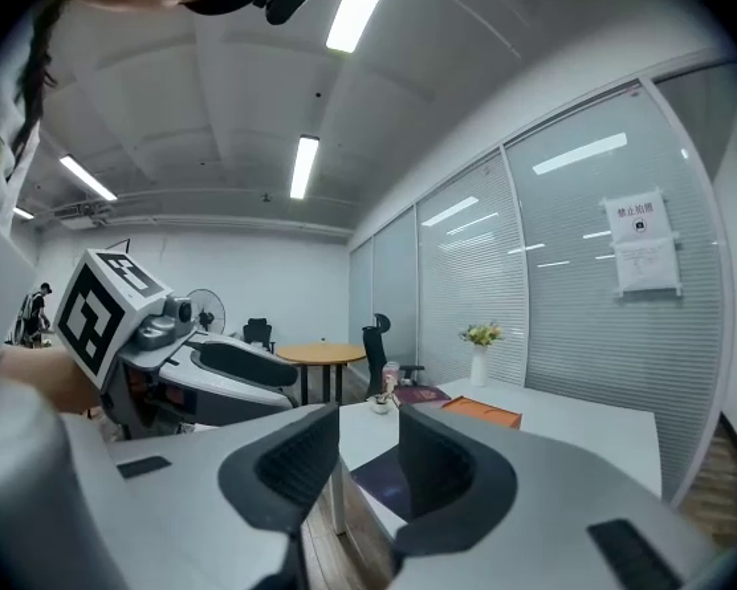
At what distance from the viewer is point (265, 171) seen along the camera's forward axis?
9.202ft

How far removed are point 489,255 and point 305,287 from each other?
10.238 feet

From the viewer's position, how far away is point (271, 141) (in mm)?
2258

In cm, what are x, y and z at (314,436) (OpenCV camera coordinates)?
(-2.5, 6.7, 8.0)

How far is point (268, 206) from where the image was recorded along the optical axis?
3.205 metres

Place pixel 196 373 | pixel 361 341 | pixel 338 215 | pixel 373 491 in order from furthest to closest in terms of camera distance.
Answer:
pixel 338 215
pixel 361 341
pixel 373 491
pixel 196 373

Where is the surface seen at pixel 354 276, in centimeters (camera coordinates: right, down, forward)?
(-26.3, -35.1, 374.3)

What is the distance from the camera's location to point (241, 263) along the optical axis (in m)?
3.197

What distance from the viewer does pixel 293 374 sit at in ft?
0.600

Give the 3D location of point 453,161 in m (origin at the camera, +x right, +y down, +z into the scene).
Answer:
(0.789, -1.253, 1.593)

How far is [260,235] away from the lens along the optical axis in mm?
3369

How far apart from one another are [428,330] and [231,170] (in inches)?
148.81

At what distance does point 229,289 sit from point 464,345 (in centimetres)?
359.2

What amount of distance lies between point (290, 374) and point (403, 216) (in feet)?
8.041

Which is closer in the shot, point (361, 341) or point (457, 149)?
point (457, 149)

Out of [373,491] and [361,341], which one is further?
[361,341]

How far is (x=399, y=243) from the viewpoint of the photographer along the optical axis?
2404 mm

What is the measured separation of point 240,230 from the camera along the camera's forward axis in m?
3.216

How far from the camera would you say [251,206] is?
3.072 m

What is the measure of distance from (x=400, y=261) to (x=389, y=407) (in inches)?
72.72

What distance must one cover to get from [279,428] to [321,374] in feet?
11.131

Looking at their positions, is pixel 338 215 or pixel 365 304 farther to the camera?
pixel 338 215

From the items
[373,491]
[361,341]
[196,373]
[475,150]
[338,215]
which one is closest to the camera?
[196,373]
